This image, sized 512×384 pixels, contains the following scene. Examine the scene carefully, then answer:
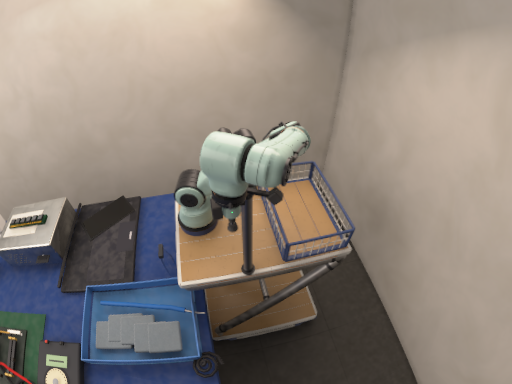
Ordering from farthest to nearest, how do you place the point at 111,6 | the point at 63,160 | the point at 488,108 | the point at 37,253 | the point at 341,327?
the point at 63,160
the point at 341,327
the point at 111,6
the point at 37,253
the point at 488,108

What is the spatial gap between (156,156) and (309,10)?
1630 mm

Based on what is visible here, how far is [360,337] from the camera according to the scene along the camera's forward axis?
1519 millimetres

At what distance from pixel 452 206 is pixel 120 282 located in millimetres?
1678

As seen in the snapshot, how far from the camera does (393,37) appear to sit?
1.159 metres

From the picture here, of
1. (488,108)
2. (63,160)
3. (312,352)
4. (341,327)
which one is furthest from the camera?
(63,160)

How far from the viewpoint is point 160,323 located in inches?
34.64

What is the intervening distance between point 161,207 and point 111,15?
128.4 cm

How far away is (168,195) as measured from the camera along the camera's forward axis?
1.484 meters

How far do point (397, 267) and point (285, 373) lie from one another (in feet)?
3.431

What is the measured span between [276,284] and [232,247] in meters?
0.895

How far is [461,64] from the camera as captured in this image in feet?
2.561

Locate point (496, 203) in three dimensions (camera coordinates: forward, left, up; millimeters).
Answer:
(743, -1042, -50)

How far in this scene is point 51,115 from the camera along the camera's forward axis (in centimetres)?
143.6

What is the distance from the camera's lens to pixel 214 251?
958 millimetres

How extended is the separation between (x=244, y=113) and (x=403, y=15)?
1.336 m

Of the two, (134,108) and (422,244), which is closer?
(422,244)

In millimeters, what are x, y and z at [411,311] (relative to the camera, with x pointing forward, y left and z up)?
(1354, -1051, -808)

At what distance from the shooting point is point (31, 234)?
3.265 feet

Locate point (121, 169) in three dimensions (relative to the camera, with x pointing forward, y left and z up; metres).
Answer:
(1.958, 1.155, 0.193)

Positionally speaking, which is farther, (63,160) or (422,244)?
(63,160)

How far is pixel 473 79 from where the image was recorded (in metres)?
0.743

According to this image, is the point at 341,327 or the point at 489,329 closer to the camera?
the point at 489,329
